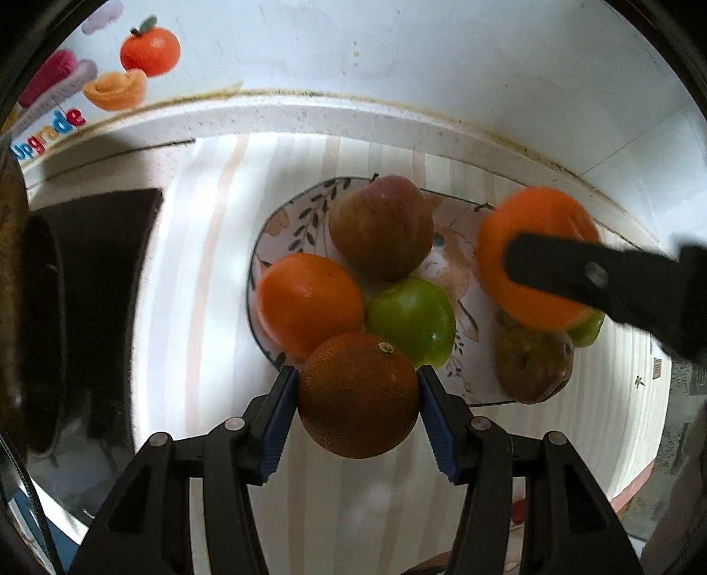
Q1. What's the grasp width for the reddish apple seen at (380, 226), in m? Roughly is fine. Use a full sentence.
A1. The breadth of the reddish apple seen at (380, 226) is about 0.06 metres.

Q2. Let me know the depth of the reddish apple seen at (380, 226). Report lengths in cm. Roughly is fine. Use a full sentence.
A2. The distance from the camera to the reddish apple seen at (380, 226) is 14 centimetres.

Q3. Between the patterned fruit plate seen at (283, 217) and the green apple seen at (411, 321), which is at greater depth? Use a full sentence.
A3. Of the patterned fruit plate seen at (283, 217) and the green apple seen at (411, 321), the more distant from the viewpoint is the patterned fruit plate.

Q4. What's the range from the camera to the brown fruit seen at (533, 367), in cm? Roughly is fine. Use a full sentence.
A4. The brown fruit seen at (533, 367) sits 15 centimetres from the camera.

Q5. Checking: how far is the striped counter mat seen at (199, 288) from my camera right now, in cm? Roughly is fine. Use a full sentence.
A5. The estimated depth of the striped counter mat seen at (199, 288) from the camera is 18 centimetres.

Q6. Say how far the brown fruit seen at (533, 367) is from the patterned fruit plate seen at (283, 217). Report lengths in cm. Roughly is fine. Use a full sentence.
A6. Between the brown fruit seen at (533, 367) and the patterned fruit plate seen at (283, 217), the distance is 20 centimetres.

